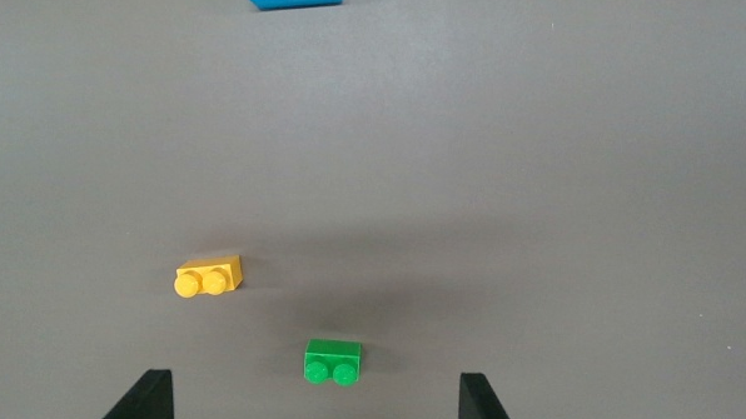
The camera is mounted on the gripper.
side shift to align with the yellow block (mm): 152 left
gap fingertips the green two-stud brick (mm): 399
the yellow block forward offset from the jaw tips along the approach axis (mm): 363
